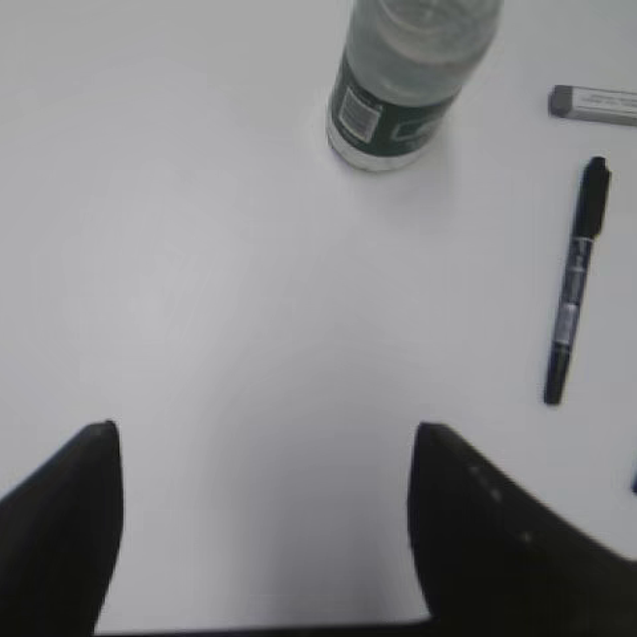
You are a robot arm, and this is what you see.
The camera is separated from the bottle located at (413, 52) by 25.2 cm.
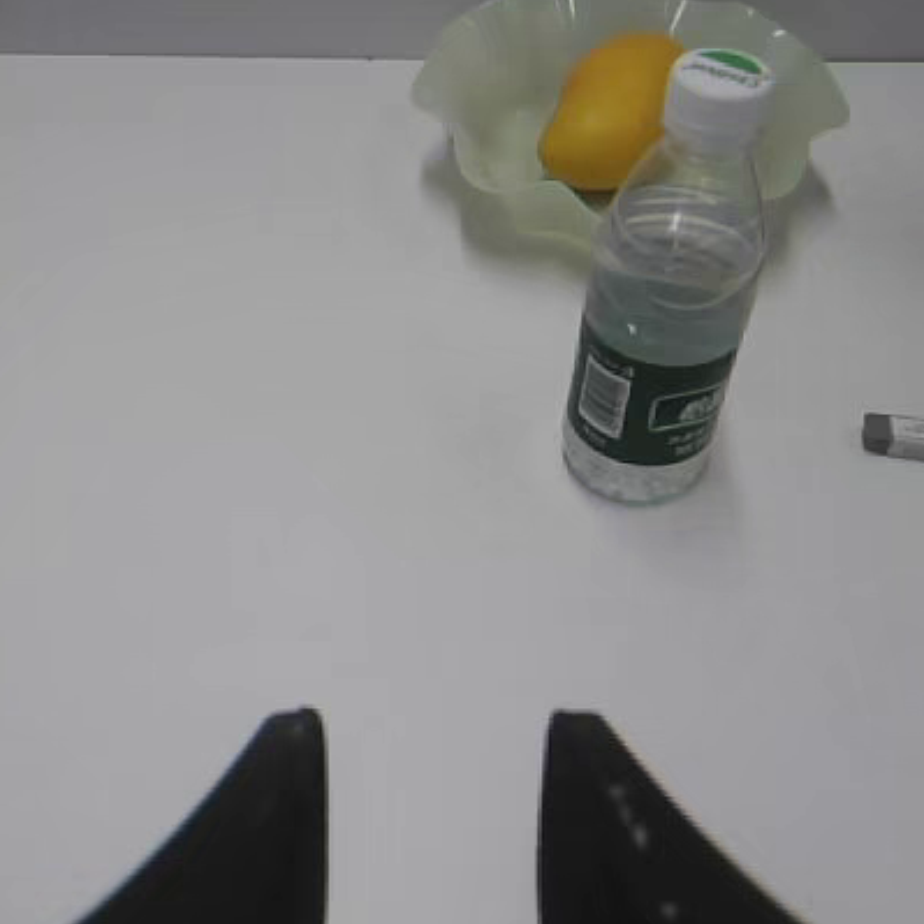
The camera is separated from the bottle located at (679, 246) by 37.2 cm.
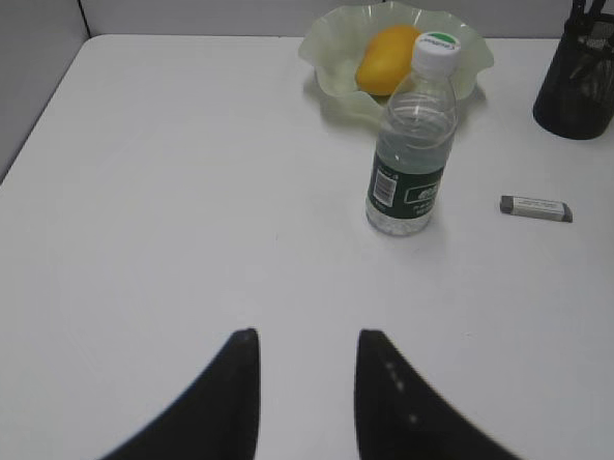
The camera is separated from the bottle located at (415, 137) by 37.8 cm.
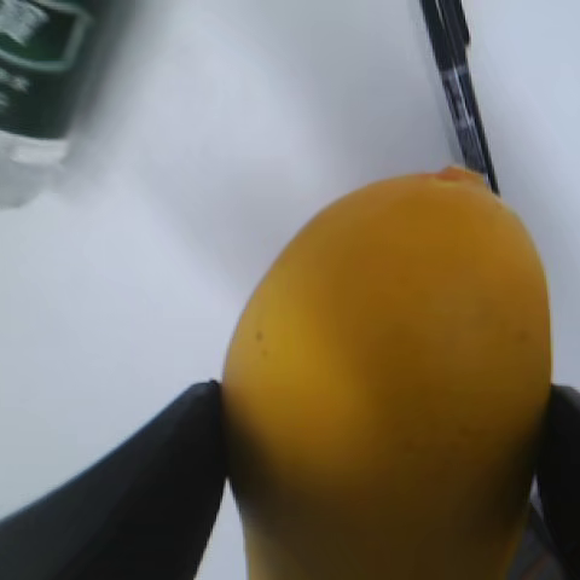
The camera is separated from the bottle located at (38, 42) by 15.9 cm.
